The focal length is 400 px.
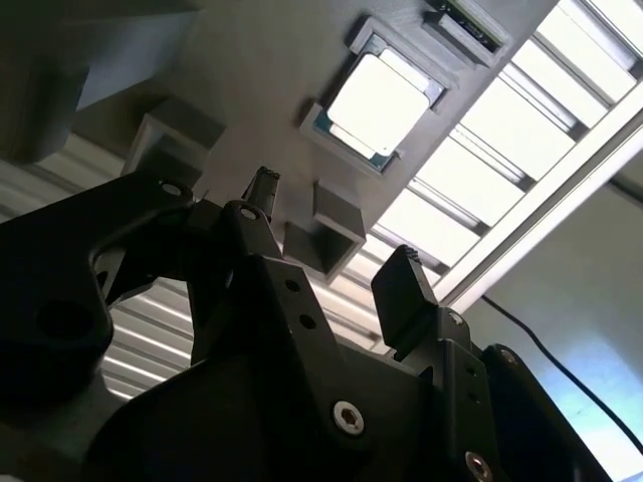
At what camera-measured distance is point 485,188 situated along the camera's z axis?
25.2cm

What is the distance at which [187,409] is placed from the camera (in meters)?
0.061

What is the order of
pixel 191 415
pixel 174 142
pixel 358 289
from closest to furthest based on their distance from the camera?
pixel 191 415 → pixel 174 142 → pixel 358 289

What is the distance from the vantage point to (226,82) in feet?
0.686

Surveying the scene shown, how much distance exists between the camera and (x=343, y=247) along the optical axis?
22.7 centimetres

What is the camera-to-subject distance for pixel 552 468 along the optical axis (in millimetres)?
84

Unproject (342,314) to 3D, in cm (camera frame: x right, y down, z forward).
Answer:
(1.6, 5.7, 30.5)

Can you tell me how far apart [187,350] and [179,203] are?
0.843 ft

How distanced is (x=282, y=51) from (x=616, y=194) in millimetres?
1325

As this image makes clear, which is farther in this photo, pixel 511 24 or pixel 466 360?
pixel 511 24

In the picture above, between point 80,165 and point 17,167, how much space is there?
0.039 metres

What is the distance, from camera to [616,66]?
21.5 centimetres

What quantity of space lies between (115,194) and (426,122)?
0.176m

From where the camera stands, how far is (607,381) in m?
1.627

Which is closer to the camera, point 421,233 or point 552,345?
point 421,233

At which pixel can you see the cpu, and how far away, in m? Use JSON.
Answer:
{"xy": [377, 105], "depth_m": 0.202}

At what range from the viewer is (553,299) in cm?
138.7

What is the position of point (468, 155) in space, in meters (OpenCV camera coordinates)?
(0.090, -0.052, 0.240)
